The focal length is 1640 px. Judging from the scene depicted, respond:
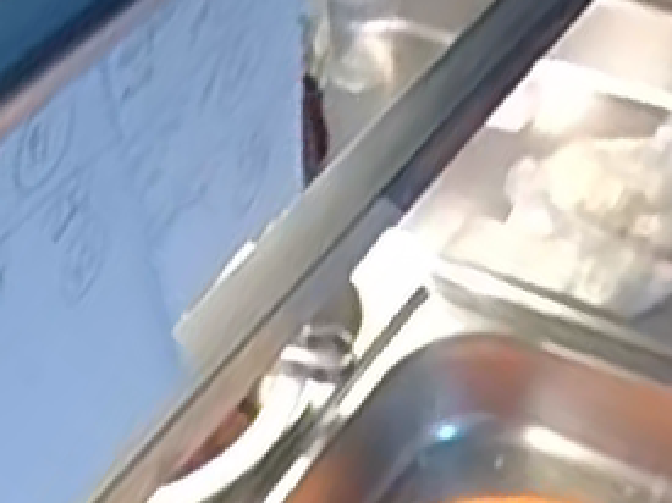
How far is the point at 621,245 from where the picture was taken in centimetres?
102.5

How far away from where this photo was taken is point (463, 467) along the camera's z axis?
0.936 metres

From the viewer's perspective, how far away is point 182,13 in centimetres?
39.7

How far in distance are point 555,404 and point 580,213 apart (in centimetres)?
16.0

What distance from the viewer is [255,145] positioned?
0.463 meters

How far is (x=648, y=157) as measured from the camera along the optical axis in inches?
42.56

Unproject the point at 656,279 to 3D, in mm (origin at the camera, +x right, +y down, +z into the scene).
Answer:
(197, 17, 1033)

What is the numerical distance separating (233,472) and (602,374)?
0.210m

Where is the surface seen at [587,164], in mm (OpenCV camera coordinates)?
(158, -55, 1049)

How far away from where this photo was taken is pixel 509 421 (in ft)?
3.043

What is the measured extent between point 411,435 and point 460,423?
0.028 meters

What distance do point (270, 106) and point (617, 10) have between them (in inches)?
29.75

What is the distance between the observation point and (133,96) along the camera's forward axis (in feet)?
1.288

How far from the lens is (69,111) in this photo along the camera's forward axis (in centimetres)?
37.2

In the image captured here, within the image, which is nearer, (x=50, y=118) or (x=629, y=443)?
(x=50, y=118)

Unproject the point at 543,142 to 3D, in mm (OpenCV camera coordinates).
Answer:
(157, -83, 1260)

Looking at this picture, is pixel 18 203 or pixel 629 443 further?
pixel 629 443

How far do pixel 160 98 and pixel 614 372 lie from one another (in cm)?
55.4

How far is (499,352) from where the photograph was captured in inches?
36.16

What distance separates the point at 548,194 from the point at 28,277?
0.699 meters
